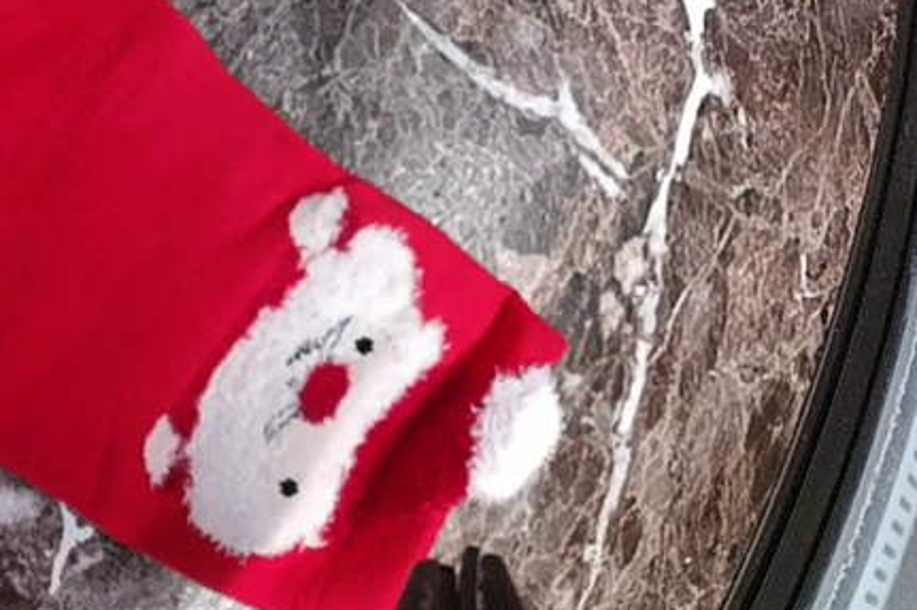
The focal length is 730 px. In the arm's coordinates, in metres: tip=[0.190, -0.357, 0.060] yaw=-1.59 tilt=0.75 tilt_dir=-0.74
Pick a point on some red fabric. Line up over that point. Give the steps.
Red fabric: pixel (37, 194)
Going straight down, the gripper lands at: (338, 506)
Gap right in the image ≈ -0.052 m
Gap up in the image ≈ 0.055 m
Image right, in the arm's axes = (cos(yaw), sin(yaw)) = (cos(-1.59), sin(-1.59)) = (-0.019, -1.000)
Image up, in the arm's axes = (-sin(yaw), cos(yaw)) = (1.000, -0.019)
Move = gap right × image right + gap up × image up = -0.052 × (-0.019, -1.000) + 0.055 × (1.000, -0.019) = (0.056, 0.051) m
Target = tip + move = (0.190, -0.357) + (0.056, 0.051) = (0.246, -0.306) m
Length of the move = √(0.056² + 0.051²) = 0.076 m
Lined up before the move (within 0.02 m)? 0.076 ≥ 0.02, so no
